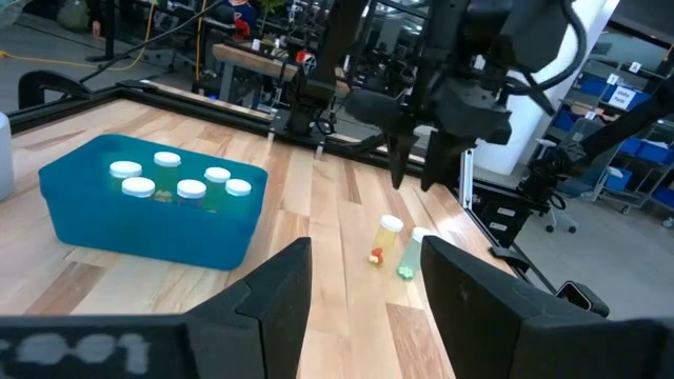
What forward advance puts the fingertips level with the white cap at (137,185) (millimeters)?
200 mm in the pointing direction.

Can you confirm the bottle at (390,224) lies to the right of the end effector?
yes

Given the gripper's current pointing direction, how far ahead of the fingertips is the bottle at (390,224) (millimeters)?
Approximately 273 mm.

Which way must you shift to be aligned with the white cap at (137,185): left or right?
My answer: left.

